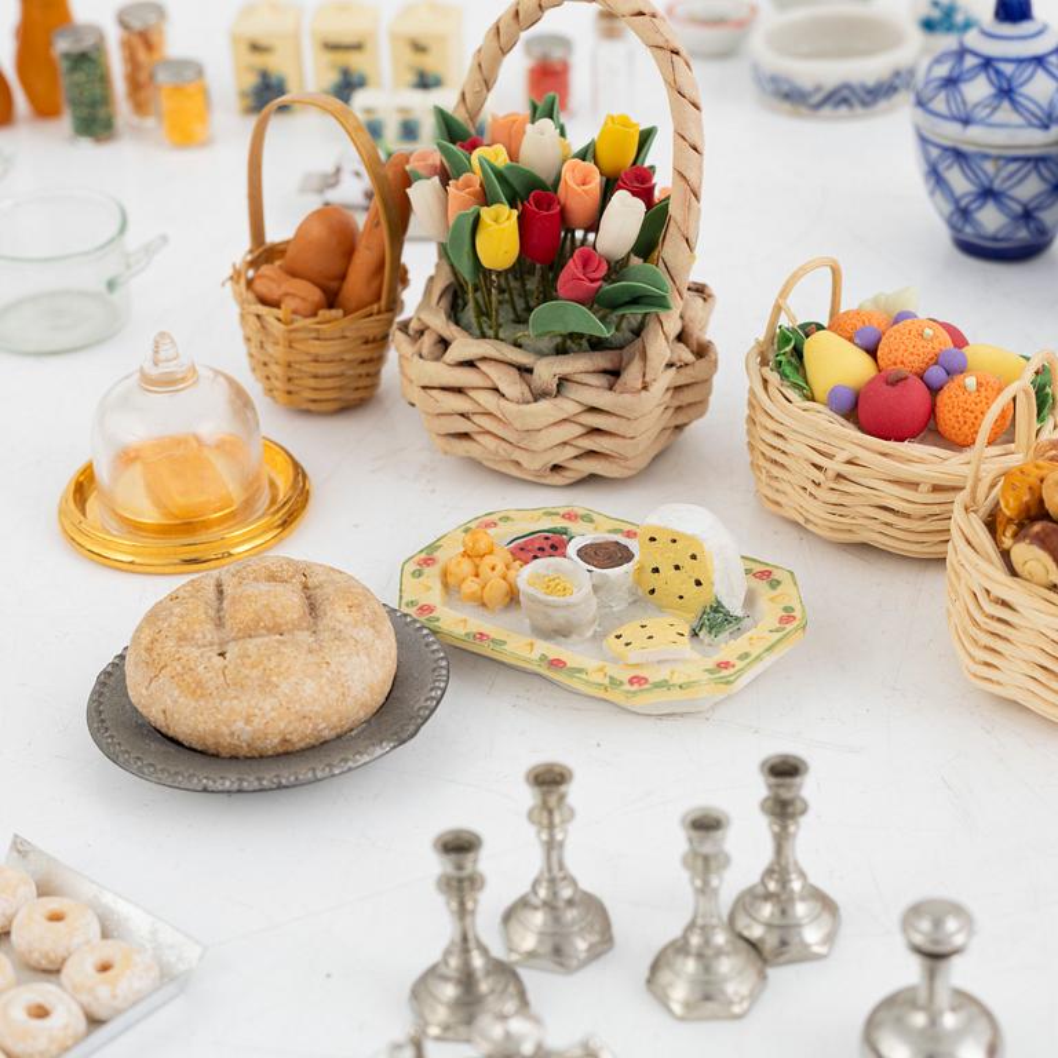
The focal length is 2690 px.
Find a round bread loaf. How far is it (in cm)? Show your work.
Position in the image: (261, 659)
Opposite edges: (126, 678), (396, 639)
Span in pixels = √((396 - 126)² + (678 - 639)²) = 273 px
Physical span ≈ 2.4 cm
Distance from the camera = focal length × physical span / span in pixels = 2690 × 2.4 / 273 = 23.6 cm
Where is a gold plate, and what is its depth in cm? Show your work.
Position in the image: (194, 547)
Opposite edges: (68, 539), (307, 503)
Span in pixels = √((307 - 68)² + (539 - 503)²) = 242 px
Physical span ≈ 2.5 cm
Distance from the camera = focal length × physical span / span in pixels = 2690 × 2.5 / 242 = 27.8 cm
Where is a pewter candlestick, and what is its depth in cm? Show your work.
Position in the image: (555, 891)
Opposite edges: (547, 765), (561, 971)
Span in pixels = √((561 - 547)² + (971 - 765)²) = 206 px
Physical span ≈ 1.7 cm
Distance from the camera = focal length × physical span / span in pixels = 2690 × 1.7 / 206 = 22.2 cm
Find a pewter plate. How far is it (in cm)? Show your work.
Position in the image: (287, 766)
Opposite edges: (105, 755), (444, 695)
Span in pixels = √((444 - 105)² + (755 - 695)²) = 344 px
Physical span ≈ 3.1 cm
Distance from the camera = focal length × physical span / span in pixels = 2690 × 3.1 / 344 = 24.2 cm
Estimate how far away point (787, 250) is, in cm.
34.1
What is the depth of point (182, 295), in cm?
33.1
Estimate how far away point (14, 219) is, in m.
0.326
